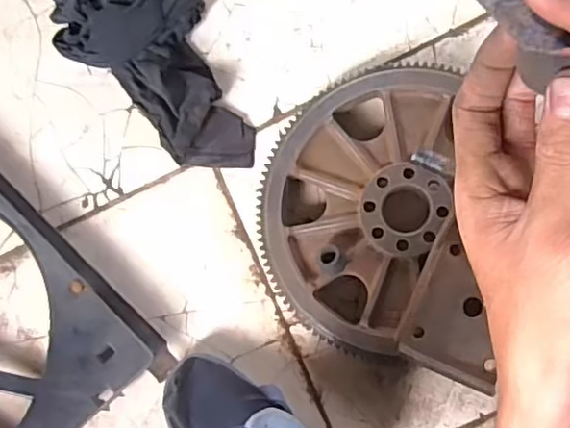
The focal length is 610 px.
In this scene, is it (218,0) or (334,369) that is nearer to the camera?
(334,369)

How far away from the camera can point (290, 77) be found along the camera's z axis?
741 mm

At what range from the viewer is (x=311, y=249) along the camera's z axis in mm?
668

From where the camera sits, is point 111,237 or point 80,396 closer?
point 80,396

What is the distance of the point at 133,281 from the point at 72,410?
0.157 m

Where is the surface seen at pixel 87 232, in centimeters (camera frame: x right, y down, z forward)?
(-23.3, 2.3, 77.7)

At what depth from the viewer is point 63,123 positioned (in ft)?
2.676

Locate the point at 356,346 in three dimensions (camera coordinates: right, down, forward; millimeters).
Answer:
(75, 139, 632)

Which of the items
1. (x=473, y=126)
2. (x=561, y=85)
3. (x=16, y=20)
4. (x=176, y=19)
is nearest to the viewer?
(x=561, y=85)

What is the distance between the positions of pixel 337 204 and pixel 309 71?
0.174 meters

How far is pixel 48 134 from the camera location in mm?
815

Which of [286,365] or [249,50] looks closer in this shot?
[286,365]

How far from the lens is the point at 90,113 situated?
31.74 inches

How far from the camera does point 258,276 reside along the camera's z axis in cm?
71.2

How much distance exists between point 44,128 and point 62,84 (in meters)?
0.060

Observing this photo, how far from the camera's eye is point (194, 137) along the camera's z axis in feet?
2.421

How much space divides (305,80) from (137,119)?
0.212 metres

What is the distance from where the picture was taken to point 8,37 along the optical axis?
84.4 cm

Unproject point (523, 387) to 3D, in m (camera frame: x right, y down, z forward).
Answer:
(0.090, 0.065, 0.219)

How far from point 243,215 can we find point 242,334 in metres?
0.136

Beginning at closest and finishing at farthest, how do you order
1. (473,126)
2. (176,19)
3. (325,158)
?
(473,126) → (325,158) → (176,19)

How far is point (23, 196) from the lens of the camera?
789 mm

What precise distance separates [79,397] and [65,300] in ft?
0.368
